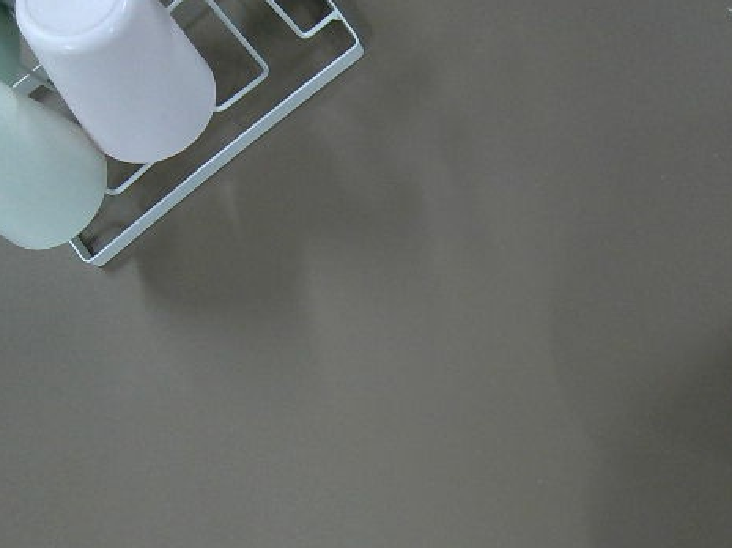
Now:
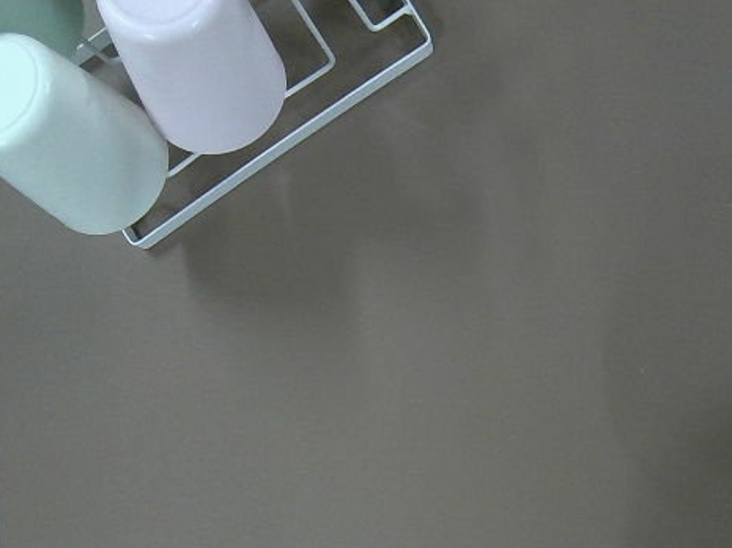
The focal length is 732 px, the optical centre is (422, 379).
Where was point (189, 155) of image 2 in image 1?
[134, 169]
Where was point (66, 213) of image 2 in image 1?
[9, 228]
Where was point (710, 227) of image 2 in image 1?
[644, 199]
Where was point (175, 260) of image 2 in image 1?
[130, 275]
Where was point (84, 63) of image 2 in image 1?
[32, 93]
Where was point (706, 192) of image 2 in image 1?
[636, 166]
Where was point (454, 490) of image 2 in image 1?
[415, 478]
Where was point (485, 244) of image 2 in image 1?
[427, 234]
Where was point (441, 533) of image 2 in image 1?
[406, 521]
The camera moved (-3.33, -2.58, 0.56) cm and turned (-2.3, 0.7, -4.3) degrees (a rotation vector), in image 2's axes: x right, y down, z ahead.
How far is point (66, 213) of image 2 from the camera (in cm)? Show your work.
Same point in image 1: (9, 228)
Lens distortion: small
With the camera's turn undone = (9, 228) rotated by (2.3, -0.7, 4.3) degrees = (7, 164)
Shift in x = 7 − 66 = -59 px
Pixels from centre = 7 − 422 = -415 px
Depth = (focal length × move right − pixels from centre × move ahead) / shift = (732 × (-3.33) − (-415) × 0.56) / (-59) = (-2437.56 − (-232.4)) / (-59) = -2205.16 / (-59) = 37.4 cm
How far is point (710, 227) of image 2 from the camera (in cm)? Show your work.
Same point in image 1: (644, 199)
Lens distortion: small
With the camera's turn undone = (644, 199) rotated by (2.3, -0.7, 4.3) degrees = (651, 185)
Shift in x = 651 − 710 = -59 px
Pixels from centre = 651 − 422 = 229 px
Depth = (focal length × move right − pixels from centre × move ahead) / shift = (732 × (-3.33) − 229 × 0.56) / (-59) = (-2437.56 − 128.24) / (-59) = -2565.8 / (-59) = 43.5 cm
